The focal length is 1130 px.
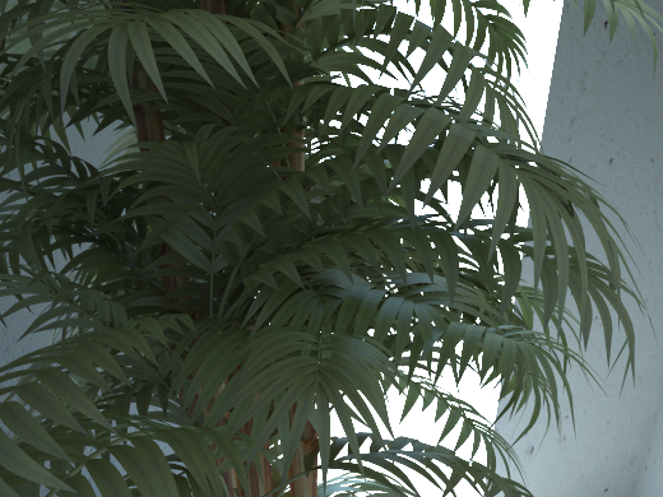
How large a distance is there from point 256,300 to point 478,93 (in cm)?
26

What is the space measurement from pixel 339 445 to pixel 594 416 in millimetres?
1836

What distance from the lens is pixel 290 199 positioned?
0.96m

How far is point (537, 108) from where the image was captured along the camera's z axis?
232 cm

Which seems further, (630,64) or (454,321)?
(630,64)

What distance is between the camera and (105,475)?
760 mm

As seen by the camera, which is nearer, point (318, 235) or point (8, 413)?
point (8, 413)

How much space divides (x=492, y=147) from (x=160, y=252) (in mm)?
413

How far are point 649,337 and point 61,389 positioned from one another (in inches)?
84.7

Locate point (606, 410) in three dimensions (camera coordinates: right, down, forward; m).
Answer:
(0.69, 0.41, 2.81)

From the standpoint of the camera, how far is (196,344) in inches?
39.2

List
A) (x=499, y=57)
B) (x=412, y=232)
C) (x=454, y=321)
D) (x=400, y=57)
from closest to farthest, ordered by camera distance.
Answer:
(x=412, y=232)
(x=454, y=321)
(x=400, y=57)
(x=499, y=57)

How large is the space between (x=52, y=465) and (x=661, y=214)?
180 cm

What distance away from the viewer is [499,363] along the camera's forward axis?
4.49ft

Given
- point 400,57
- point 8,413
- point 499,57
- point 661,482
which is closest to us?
point 8,413

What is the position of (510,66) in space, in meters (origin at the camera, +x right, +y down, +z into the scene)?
(0.21, -0.21, 1.34)

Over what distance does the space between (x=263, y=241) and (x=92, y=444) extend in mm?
278

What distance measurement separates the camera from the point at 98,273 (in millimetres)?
1315

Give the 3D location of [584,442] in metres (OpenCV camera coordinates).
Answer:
(0.65, 0.50, 2.86)

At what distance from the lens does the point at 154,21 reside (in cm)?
73

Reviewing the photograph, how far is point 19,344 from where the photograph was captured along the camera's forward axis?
7.73 feet

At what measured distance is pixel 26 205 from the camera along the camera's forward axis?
3.38 feet

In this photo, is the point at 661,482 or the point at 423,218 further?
the point at 661,482
